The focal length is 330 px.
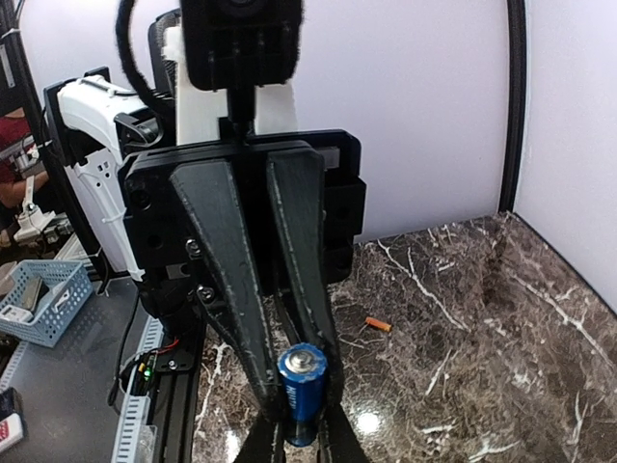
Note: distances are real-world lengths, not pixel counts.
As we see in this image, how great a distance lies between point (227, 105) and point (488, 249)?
0.633 m

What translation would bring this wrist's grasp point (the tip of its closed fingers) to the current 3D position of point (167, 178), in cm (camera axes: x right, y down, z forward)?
(-4.7, -7.1, 1.5)

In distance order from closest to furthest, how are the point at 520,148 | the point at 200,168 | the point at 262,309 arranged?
the point at 262,309 < the point at 200,168 < the point at 520,148

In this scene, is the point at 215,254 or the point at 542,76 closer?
the point at 215,254

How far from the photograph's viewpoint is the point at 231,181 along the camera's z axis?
10.1 cm

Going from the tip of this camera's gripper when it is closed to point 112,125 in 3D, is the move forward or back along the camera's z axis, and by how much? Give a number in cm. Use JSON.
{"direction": "forward", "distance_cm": 14.6}

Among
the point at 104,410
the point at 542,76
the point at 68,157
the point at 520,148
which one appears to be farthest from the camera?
the point at 520,148

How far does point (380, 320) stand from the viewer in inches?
19.98

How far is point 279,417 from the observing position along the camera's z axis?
0.073 metres

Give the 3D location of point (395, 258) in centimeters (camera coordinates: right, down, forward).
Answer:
(18.9, 5.1, 63.1)

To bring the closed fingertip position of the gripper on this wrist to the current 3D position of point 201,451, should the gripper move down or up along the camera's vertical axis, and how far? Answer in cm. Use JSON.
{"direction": "down", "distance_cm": 23.8}

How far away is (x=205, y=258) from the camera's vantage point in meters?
0.089

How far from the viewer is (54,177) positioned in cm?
56.5

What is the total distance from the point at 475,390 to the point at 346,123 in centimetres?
50.8

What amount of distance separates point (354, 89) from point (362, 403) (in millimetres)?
528

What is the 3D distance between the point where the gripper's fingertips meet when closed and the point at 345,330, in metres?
0.429

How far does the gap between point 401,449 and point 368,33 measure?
65.6 cm

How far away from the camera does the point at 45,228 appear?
3.279ft

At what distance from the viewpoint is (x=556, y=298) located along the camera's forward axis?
451 millimetres

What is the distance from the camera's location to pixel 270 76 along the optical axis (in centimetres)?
9.6

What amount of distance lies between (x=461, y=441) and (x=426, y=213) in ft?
1.713

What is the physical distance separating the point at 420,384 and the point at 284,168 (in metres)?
0.406

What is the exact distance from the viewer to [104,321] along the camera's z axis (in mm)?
589

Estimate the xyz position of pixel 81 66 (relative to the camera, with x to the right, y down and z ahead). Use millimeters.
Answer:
(-417, -318, 482)

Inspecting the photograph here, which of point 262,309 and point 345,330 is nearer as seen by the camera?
point 262,309

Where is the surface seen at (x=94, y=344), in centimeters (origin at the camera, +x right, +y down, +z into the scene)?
(-40.0, 22.0, 53.6)
